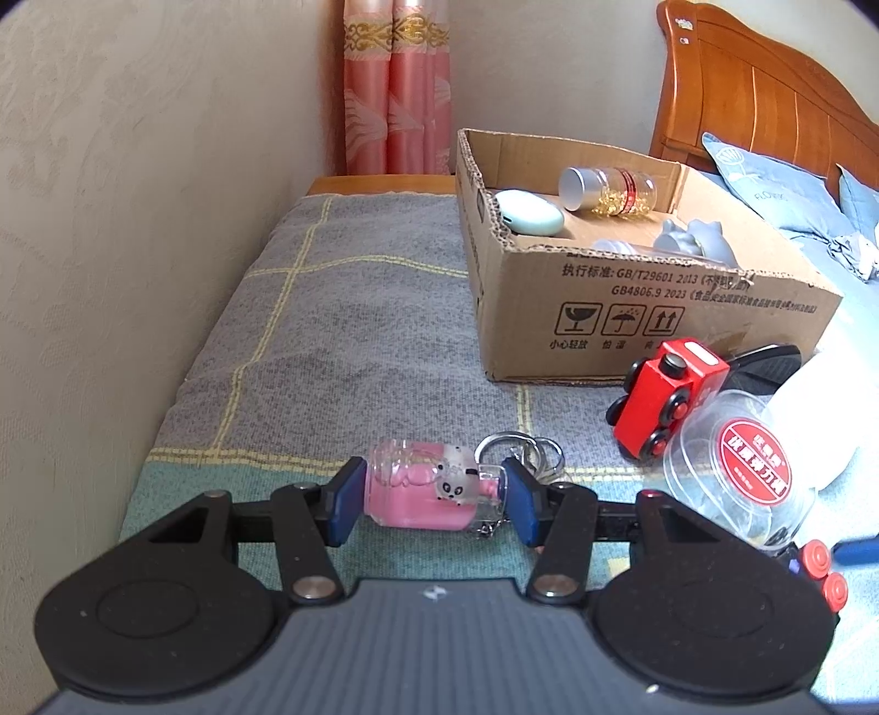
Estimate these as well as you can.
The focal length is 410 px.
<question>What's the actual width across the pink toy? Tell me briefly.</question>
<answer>It measures about 2.9cm.</answer>
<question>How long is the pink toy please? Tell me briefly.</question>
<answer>I'd say 4.5cm.</answer>
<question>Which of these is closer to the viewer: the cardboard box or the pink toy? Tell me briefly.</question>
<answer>The nearer one is the pink toy.</answer>
